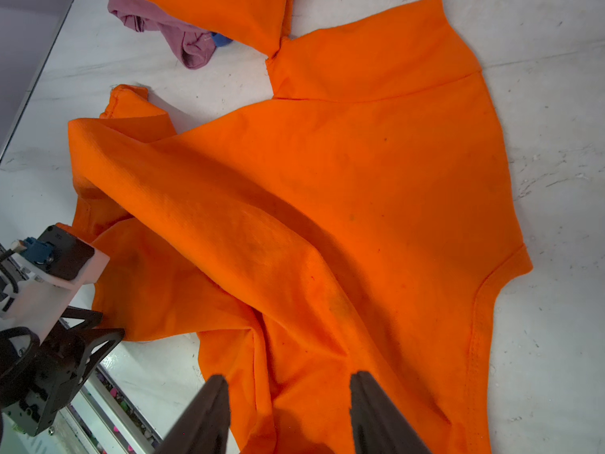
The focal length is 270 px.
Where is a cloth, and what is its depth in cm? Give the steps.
Pixel: (311, 230)
Edge pixels: (125, 328), (517, 223)
Span in pixels = √((517 − 125)² + (328 − 223)²) = 406 px
Physical span ≈ 37.4 cm
Depth = focal length × physical span ÷ span in pixels = 270 × 37.4 ÷ 406 = 24.9 cm
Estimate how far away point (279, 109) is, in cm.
27.0
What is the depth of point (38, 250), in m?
0.214
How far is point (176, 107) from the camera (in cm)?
32.7
